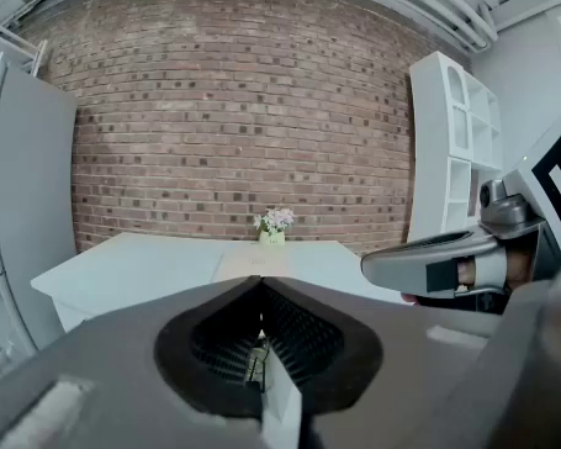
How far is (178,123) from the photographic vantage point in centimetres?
75.0

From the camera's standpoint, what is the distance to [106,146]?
0.680 m

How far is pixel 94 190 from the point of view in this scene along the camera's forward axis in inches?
28.43

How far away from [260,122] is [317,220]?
61.5 cm

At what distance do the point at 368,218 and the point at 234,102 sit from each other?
3.386 feet

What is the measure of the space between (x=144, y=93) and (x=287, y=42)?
0.860 metres

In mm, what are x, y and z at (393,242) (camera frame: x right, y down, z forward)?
(794, 146, 1241)

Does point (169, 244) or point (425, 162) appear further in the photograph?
point (425, 162)

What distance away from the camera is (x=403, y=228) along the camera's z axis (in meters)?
1.238

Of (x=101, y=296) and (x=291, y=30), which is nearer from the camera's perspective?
(x=101, y=296)

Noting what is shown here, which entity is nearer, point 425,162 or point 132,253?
point 132,253

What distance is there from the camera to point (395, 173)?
1.111 metres

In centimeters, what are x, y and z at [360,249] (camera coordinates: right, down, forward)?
(51.2, 17.1, 117.9)

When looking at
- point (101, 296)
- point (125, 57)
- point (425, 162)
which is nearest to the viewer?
point (101, 296)

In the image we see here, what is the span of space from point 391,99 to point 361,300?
1.424m

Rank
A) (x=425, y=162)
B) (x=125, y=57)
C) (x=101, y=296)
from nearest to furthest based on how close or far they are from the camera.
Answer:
1. (x=101, y=296)
2. (x=125, y=57)
3. (x=425, y=162)

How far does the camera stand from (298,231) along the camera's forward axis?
1044 millimetres

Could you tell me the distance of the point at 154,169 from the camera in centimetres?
78.3

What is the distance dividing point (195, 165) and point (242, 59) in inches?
25.00

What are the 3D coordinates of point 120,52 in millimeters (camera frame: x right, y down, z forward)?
(-902, -941, 529)

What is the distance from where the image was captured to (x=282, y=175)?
0.944m

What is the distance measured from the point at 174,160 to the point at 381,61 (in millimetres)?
1482

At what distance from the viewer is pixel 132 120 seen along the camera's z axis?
68.1cm
